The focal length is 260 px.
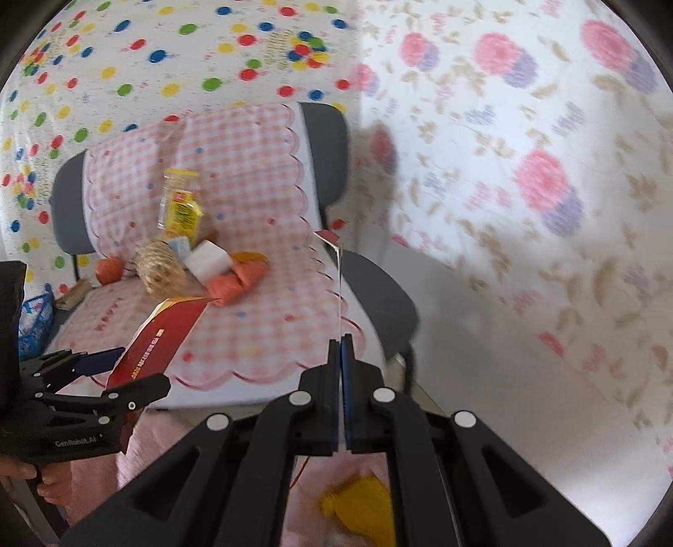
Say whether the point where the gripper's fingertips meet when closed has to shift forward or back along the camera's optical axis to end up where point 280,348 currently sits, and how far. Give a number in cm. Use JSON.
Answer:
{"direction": "forward", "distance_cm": 17.7}

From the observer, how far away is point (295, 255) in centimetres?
55.9

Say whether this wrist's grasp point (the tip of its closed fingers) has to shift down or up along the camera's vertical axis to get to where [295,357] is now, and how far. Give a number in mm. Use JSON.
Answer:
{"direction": "down", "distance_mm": 48}

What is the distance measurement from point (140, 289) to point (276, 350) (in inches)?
13.24

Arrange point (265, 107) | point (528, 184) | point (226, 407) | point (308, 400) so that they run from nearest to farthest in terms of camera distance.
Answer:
1. point (308, 400)
2. point (226, 407)
3. point (528, 184)
4. point (265, 107)

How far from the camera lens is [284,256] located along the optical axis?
0.556 metres

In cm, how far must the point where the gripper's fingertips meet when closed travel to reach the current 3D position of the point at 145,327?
19.2

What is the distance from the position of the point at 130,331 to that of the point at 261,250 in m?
0.346

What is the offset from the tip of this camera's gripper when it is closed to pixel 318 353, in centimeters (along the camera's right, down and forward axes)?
(-2.1, 4.5, 17.0)

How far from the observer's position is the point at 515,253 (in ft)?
1.337

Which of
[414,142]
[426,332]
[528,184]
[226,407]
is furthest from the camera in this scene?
[426,332]

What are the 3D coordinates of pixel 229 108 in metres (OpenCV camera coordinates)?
(-0.248, -0.412, 0.471)

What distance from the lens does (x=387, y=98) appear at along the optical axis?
1.971 feet

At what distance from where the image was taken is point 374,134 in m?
0.707

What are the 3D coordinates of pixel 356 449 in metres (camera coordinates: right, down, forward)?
(0.006, 0.049, 0.065)

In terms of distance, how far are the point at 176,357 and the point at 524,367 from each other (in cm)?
61.5

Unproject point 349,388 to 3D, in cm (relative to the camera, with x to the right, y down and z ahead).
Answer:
(0.5, 3.6, 8.5)

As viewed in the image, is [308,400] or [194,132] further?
[194,132]

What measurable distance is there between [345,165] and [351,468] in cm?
62.5

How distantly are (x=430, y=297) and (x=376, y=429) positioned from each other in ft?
2.132

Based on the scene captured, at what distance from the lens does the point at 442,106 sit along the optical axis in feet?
1.494

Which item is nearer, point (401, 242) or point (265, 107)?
point (265, 107)

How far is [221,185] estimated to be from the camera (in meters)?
0.495

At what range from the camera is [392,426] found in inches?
2.55

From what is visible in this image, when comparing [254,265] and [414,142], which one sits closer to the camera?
[254,265]

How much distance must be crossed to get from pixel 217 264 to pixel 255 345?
18.8cm

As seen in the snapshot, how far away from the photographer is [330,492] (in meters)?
0.395
